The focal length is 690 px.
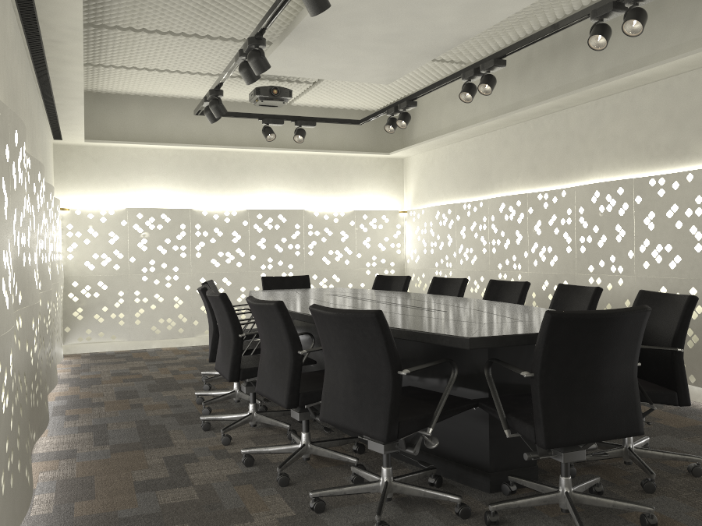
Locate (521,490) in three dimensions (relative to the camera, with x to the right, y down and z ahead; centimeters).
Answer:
(67, 89, 271)

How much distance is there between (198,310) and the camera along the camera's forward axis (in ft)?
23.2

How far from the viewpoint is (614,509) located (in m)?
2.49

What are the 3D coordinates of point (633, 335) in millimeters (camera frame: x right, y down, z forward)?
(948, 243, 2296)

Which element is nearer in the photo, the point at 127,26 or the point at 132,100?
the point at 127,26

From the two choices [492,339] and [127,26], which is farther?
[127,26]

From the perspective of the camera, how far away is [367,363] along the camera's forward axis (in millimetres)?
2386

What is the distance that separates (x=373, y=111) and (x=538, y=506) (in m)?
5.96

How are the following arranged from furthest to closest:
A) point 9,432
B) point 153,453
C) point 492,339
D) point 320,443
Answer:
point 153,453 → point 320,443 → point 492,339 → point 9,432

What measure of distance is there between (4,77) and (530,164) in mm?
4166

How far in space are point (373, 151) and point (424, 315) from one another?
4.98 m

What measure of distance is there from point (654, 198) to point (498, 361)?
257cm

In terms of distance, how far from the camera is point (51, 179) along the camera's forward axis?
6.14 metres

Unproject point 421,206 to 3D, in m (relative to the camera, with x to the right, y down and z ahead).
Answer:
(0.78, -0.63, 7.60)

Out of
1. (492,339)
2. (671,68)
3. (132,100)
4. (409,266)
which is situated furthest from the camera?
(409,266)

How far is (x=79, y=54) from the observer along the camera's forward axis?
3700mm

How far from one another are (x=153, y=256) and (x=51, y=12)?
4032 mm

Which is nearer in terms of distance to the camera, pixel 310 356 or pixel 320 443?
pixel 320 443

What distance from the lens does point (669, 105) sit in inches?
170

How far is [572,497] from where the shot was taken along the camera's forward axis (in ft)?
7.88

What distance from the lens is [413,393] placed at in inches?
106

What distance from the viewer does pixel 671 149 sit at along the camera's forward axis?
169 inches

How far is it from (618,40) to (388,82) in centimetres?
161
